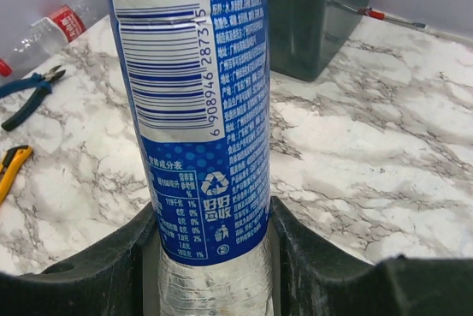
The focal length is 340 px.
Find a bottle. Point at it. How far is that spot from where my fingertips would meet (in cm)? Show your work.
Where the fingertips would meet: at (222, 204), depth: about 14.9 cm
Bottle: at (45, 38), depth: about 65.4 cm
Ahead = object depth - fingertip depth = 65.4 - 14.9 = 50.5 cm
Right of the fingertips: about -36.8 cm
Down from the fingertips: about -26.0 cm
Total distance = sqrt(ahead^2 + right^2 + down^2) = sqrt(50.5^2 + (-36.8)^2 + (-26.0)^2) = 67.7 cm
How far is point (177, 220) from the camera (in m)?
0.103
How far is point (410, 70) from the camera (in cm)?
51.7
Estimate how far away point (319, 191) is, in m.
0.427
